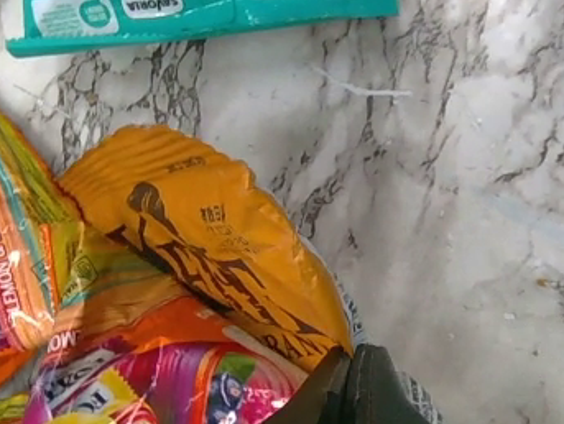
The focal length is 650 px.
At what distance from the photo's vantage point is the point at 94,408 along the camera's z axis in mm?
213

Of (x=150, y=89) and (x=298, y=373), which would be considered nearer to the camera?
(x=298, y=373)

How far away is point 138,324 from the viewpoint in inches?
9.04

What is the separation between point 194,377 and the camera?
21.7 cm

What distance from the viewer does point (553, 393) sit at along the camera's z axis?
0.755 feet

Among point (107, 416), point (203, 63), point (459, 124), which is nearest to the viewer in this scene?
point (107, 416)

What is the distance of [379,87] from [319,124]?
0.026 meters

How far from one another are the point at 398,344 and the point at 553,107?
0.349ft

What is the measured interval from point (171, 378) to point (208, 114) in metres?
0.105

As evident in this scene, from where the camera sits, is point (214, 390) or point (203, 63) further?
point (203, 63)

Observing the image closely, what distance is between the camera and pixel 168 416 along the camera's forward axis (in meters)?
0.213

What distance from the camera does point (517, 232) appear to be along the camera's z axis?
0.763ft

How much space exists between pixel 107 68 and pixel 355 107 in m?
0.101

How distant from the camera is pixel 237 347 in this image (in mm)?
222

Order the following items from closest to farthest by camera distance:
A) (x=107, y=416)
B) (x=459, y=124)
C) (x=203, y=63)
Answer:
(x=107, y=416)
(x=459, y=124)
(x=203, y=63)

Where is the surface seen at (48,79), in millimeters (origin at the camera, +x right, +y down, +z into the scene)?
(-93, -52, 284)

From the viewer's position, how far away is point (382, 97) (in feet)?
0.805

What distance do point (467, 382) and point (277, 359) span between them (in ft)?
0.254

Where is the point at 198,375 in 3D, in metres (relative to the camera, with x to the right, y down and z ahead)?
(-0.028, 0.054, 0.217)

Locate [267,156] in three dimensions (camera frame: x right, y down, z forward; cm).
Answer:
(-0.5, -2.1, 25.9)

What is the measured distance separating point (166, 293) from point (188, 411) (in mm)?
44

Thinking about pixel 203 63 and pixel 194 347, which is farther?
pixel 203 63

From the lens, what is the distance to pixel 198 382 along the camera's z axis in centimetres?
21.6
